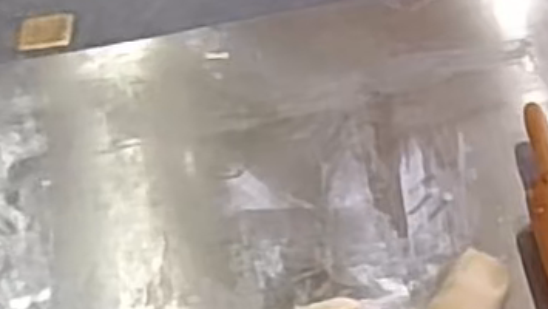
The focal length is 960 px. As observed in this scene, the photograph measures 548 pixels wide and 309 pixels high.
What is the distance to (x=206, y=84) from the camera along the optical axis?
2.870 ft

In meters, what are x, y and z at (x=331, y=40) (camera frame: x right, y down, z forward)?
(0.054, -0.106, 0.898)

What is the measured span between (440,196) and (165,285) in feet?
0.724

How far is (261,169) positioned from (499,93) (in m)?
0.219

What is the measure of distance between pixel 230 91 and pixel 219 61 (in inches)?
1.74

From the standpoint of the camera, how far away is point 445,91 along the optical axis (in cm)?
83.3

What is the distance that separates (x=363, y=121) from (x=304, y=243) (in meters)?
0.140

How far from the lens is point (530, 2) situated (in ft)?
2.974

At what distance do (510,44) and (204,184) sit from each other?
31.3 centimetres

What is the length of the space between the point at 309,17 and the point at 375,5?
6.7 centimetres

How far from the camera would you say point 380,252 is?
2.354ft

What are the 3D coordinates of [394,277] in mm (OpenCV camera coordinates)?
(88, 90, 698)

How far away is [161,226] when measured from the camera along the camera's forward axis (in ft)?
2.505

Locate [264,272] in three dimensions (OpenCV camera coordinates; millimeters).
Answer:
(-6, 88, 714)

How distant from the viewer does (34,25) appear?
2244 millimetres

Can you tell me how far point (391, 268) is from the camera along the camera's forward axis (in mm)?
704

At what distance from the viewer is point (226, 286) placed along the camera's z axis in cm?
71.3

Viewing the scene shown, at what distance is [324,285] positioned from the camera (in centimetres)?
70.0
